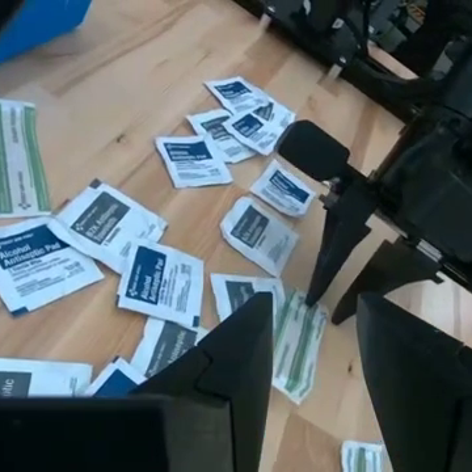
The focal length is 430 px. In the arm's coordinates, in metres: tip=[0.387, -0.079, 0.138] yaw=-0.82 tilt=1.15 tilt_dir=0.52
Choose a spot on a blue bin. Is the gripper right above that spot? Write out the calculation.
Blue bin: pixel (47, 19)
Where the gripper would land: (167, 462)
Gap right in the picture ≈ -0.151 m
Gap up in the picture ≈ 0.265 m
Picture right, in the arm's axes = (cos(yaw), sin(yaw)) = (cos(-0.82), sin(-0.82)) = (0.682, -0.731)
Picture up, in the arm's axes = (-sin(yaw), cos(yaw)) = (0.731, 0.682)
Move = gap right × picture right + gap up × picture up = -0.151 × (0.682, -0.731) + 0.265 × (0.731, 0.682) = (0.091, 0.291) m
New position = tip + move = (0.387, -0.079) + (0.091, 0.291) = (0.478, 0.212) m
Length of the move = √(0.091² + 0.291²) = 0.305 m
Lined up (within 0.02 m)? 0.305 ≥ 0.02, so no
